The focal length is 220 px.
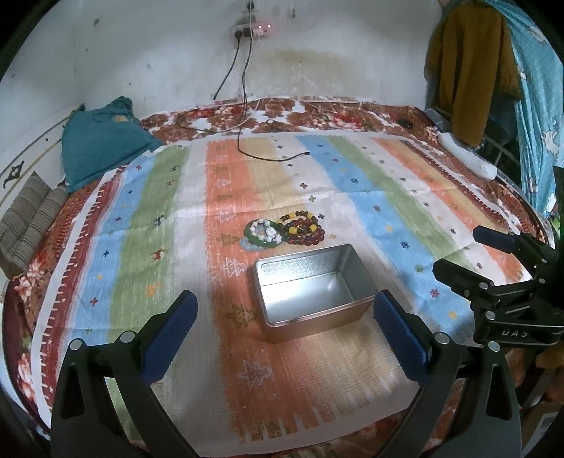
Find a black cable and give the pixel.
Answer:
(269, 159)

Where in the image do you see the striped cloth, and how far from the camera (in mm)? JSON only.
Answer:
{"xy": [140, 218], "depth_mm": 403}

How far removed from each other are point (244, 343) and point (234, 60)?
110.3 centimetres

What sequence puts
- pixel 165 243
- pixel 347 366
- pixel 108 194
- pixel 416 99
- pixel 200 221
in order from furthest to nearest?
pixel 416 99
pixel 108 194
pixel 200 221
pixel 165 243
pixel 347 366

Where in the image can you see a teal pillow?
[102,144]

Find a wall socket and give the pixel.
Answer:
(252,30)

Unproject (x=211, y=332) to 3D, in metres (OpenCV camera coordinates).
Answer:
(-0.097, 0.131, 0.251)

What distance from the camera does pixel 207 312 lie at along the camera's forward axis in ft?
0.889

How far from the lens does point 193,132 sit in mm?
751

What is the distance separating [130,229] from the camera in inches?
14.92

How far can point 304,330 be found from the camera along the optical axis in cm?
24.4

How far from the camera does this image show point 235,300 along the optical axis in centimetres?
29.1

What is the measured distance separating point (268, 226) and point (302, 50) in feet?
3.181

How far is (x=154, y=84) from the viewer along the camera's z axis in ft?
2.389

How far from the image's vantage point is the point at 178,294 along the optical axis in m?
0.290

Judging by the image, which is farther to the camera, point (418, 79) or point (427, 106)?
point (427, 106)

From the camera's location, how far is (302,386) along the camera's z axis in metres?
0.210

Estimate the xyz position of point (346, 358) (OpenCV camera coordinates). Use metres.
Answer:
(0.078, 0.163, 0.238)

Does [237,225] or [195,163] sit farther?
[195,163]

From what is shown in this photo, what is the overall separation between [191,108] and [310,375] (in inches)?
44.37

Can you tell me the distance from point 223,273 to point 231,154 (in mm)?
428
